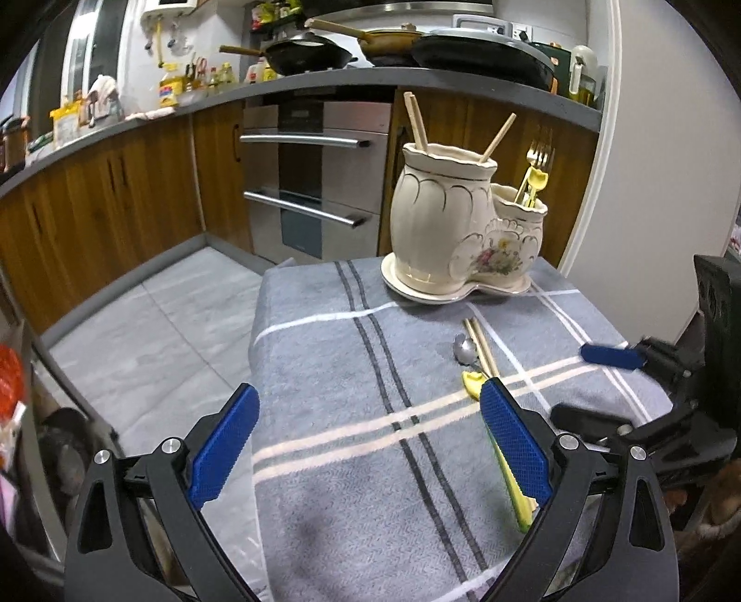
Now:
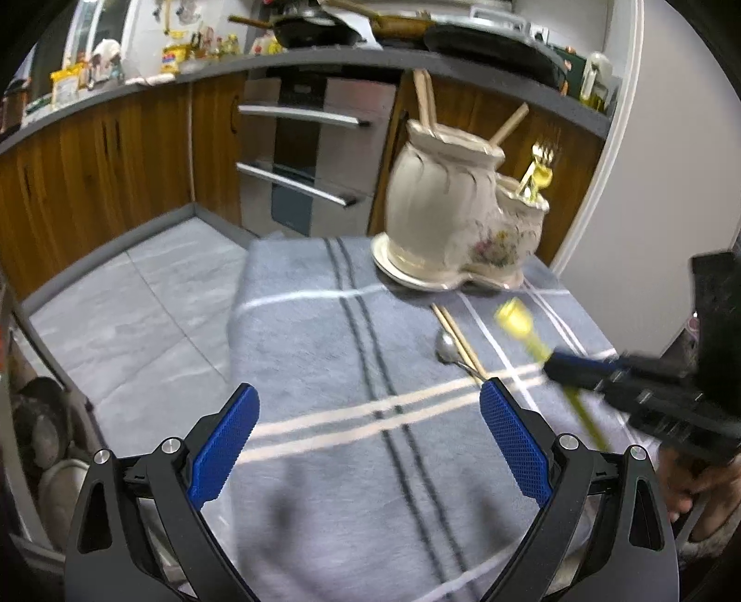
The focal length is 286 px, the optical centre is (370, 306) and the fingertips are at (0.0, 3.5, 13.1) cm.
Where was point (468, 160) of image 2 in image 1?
[462, 174]
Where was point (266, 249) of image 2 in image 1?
[279, 276]
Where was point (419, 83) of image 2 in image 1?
[409, 106]
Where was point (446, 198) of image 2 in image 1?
[444, 214]
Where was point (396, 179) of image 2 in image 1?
[395, 199]
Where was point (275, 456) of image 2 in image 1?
[298, 470]
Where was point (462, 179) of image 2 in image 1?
[458, 194]
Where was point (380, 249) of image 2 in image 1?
[389, 268]
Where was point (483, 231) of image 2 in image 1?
[485, 242]
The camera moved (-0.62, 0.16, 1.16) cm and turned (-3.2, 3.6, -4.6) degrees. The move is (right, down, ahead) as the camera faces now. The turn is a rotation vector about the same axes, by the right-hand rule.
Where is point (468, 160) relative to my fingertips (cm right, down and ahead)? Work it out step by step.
Match in image 1: (462, 174)
Lens distortion: too large to triangulate
Estimated depth ≈ 18.8 cm
Right of the camera ≈ 7.5 cm
Down from the camera ≈ -11.1 cm
From the fingertips = (right, down, depth) - fingertips = (7.5, -11.1, 18.8) - (0.0, 3.5, 13.1) = (7.5, -14.6, 5.7) cm
Between the fingers? no
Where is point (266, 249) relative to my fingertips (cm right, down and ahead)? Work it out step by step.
Match in image 1: (279, 276)
Lens distortion: small
Without the rotation = (279, 276) rotated by (3.2, -3.6, 4.6) degrees = (261, 251)
Shift in x = 261 - 266 = -5 px, too small to triangulate
Estimated depth ≈ 29.4 cm
Right of the camera ≈ -11.4 cm
Down from the camera ≈ -6.2 cm
From the fingertips = (right, down, depth) - fingertips = (-11.4, -6.2, 29.4) - (0.0, 3.5, 13.1) = (-11.4, -9.7, 16.3) cm
Between the fingers? no
